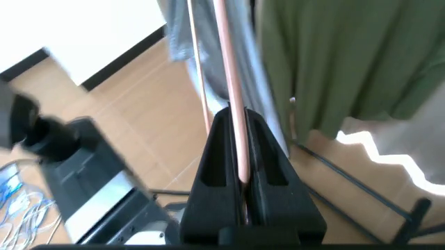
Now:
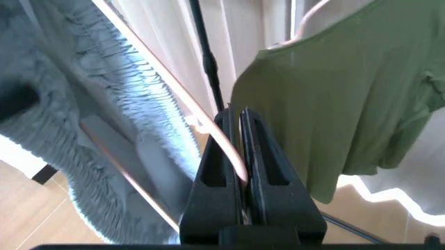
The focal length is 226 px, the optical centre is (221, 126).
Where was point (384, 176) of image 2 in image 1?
[396, 137]
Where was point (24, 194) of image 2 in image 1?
[72, 100]
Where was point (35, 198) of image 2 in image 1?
[80, 104]
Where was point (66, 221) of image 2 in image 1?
[103, 127]
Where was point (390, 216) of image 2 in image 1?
[390, 177]
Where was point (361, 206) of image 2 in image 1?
[366, 163]
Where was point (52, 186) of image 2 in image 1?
[94, 97]
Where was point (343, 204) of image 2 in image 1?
[349, 158]
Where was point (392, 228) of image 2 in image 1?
[388, 187]
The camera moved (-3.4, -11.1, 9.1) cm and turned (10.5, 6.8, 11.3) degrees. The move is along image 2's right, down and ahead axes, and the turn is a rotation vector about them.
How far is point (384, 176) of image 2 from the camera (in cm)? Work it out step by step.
Same point in image 1: (396, 137)
Lens distortion: small
Corrected for the turn = (396, 137) rotated by (-10.5, -6.8, -11.3) degrees = (361, 146)
Parallax in y = 146 - 176 = -30 px
Pixels from centre = 146 - 126 = 20 px
Depth = (focal length * move down - pixels from centre * move ahead) / parallax = (226 * (-11.1) - 20 * 9.1) / (-30) = (-2508.6 - 182) / (-30) = -2690.6 / (-30) = 89.7 cm
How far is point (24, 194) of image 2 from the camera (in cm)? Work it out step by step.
Same point in image 1: (72, 100)
Lens distortion: too large to triangulate
Depth by eye: about 152.4 cm
